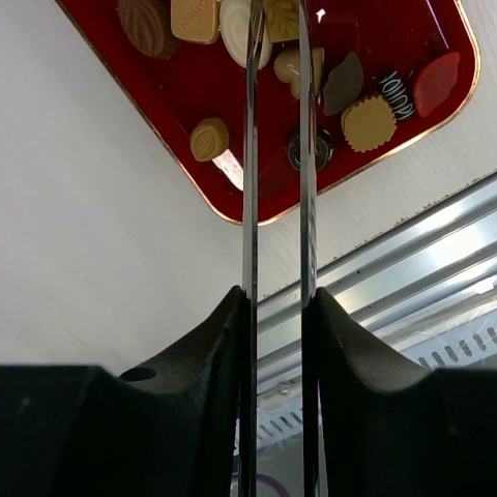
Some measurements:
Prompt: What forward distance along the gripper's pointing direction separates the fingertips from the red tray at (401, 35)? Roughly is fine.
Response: 0.14 metres

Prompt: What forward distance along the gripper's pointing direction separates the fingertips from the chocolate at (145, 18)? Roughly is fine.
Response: 0.14 metres

